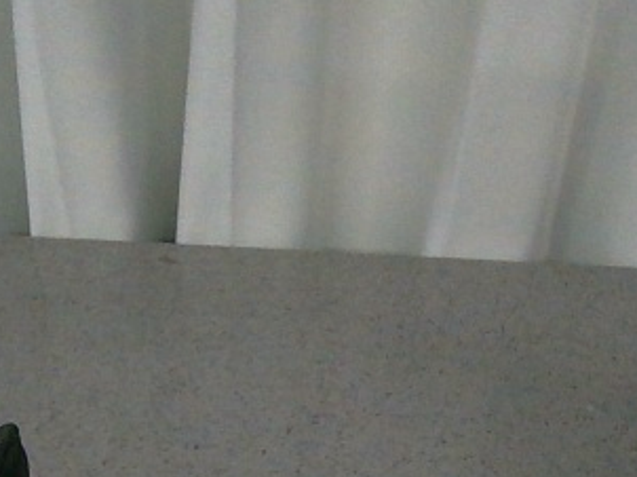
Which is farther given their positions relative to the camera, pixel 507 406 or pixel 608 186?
pixel 608 186

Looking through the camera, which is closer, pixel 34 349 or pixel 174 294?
pixel 34 349

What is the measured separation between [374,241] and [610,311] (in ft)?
0.646

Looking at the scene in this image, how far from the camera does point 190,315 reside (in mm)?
613

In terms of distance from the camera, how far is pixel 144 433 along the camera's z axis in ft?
1.628

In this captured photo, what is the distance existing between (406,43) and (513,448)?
0.300m

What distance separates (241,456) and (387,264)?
25.7 cm

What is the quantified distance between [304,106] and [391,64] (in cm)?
7.1

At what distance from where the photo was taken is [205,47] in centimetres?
60.8

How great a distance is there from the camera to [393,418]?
1.702 ft

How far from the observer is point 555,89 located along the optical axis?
626 mm

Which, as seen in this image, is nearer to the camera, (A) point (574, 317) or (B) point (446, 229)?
(A) point (574, 317)

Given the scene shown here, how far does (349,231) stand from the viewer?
71.3 centimetres

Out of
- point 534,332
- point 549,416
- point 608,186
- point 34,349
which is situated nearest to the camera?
point 549,416

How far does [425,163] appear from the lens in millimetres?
675

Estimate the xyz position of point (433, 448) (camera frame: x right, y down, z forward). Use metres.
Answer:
(0.068, 0.125, 0.496)

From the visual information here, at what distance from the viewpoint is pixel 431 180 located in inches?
26.86

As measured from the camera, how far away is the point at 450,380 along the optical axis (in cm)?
55.5

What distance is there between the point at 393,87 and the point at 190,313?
0.227 metres

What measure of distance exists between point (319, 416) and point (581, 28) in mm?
328

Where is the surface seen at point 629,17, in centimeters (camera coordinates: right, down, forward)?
(21.9, -15.5, 60.5)

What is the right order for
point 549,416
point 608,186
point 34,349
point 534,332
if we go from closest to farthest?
point 549,416, point 34,349, point 534,332, point 608,186

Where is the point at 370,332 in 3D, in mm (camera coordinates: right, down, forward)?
(37, 68, 603)
